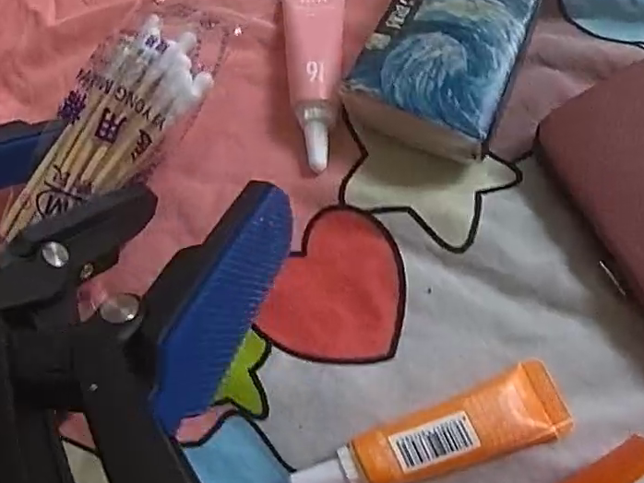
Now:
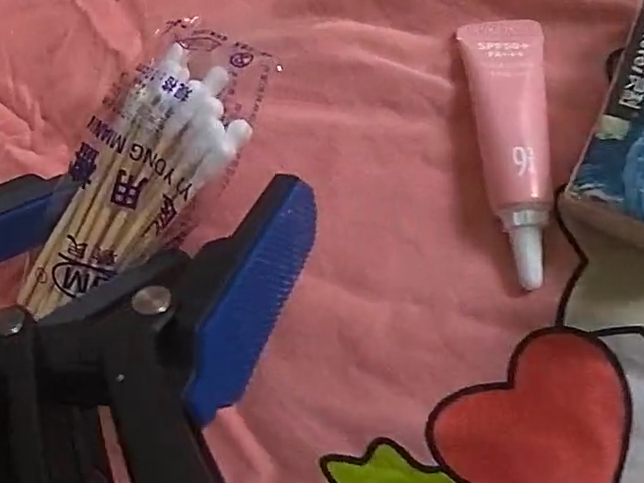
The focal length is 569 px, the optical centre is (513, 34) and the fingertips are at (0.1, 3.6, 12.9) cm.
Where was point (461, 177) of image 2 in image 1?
[276, 91]
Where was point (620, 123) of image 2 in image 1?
[384, 38]
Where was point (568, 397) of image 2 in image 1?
[350, 266]
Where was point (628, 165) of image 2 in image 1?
[385, 66]
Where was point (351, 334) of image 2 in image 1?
[186, 210]
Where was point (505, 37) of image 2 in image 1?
out of view
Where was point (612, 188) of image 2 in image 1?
[371, 82]
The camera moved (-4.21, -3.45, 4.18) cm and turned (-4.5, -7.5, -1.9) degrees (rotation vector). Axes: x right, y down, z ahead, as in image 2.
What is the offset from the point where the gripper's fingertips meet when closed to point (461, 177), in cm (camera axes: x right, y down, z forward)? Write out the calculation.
In image 1: (276, 91)
Lens distortion: large, but it has little effect on this depth
Without the rotation = (276, 91) rotated by (4.5, 7.5, 1.9) degrees = (359, 38)
Parallax in y = 38 - 177 = -139 px
Pixels from centre = 38 - 34 = 4 px
Depth = (focal length · move down - pixels from centre · move ahead) / parallax = (569 · (-3.45) - 4 · 4.18) / (-139) = (-1963.05 - 16.72) / (-139) = -1979.77 / (-139) = 14.2 cm
Right of the camera = (x - centre x) · depth / focal length = (461 - 513) · 14.2 / 569 = -1.3 cm
Down from the camera = (y - centre y) · depth / focal length = (177 - 34) · 14.2 / 569 = 3.6 cm
From the fingertips = (right, down, depth) - fingertips = (-1.3, 3.6, 14.2) - (0.1, 3.6, 12.9) = (-1.4, 0.0, 1.3) cm
Between the fingers? maybe
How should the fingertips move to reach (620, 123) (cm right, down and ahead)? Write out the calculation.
In image 1: (384, 38)
Lens distortion: small
Without the rotation = (384, 38) rotated by (4.5, 7.5, 1.9) degrees = (461, -9)
Parallax in x = 461 - 620 = -159 px
Pixels from centre = 461 - 513 = -52 px
Depth = (focal length · move right - pixels from centre · move ahead) / parallax = (569 · (-4.21) - (-52) · 4.18) / (-159) = (-2395.49 - (-217.36)) / (-159) = -2178.13 / (-159) = 13.7 cm
Right of the camera = (x - centre x) · depth / focal length = (620 - 513) · 13.7 / 569 = 2.6 cm
Down from the camera = (y - centre y) · depth / focal length = (123 - 34) · 13.7 / 569 = 2.1 cm
From the fingertips = (right, down, depth) - fingertips = (2.6, 2.1, 13.7) - (0.1, 3.6, 12.9) = (2.5, -1.5, 0.8) cm
Between the fingers? maybe
